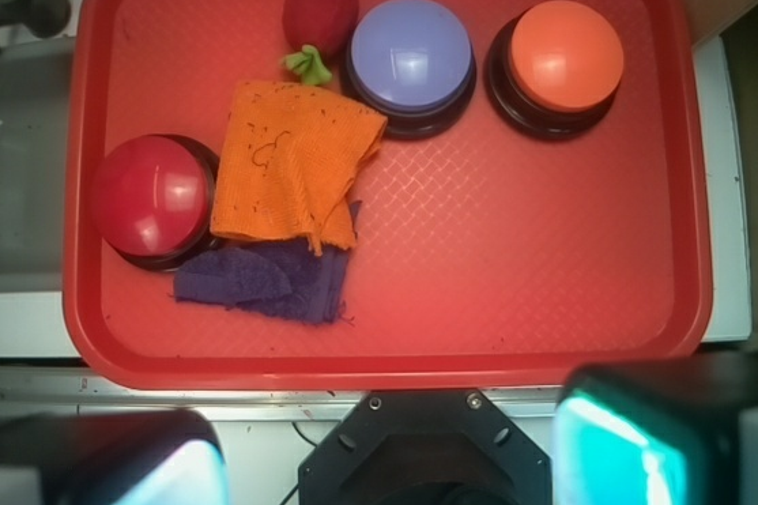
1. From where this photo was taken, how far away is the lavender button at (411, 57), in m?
It's about 0.254 m away.
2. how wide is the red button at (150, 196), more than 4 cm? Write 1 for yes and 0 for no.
1
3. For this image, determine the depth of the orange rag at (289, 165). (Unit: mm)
236 mm from the camera.
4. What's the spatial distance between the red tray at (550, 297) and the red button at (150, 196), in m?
About 0.244 m, straight-line.
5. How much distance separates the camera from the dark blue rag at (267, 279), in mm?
Around 258 mm.
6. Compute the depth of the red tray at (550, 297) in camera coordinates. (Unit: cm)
I'd estimate 28.0 cm.
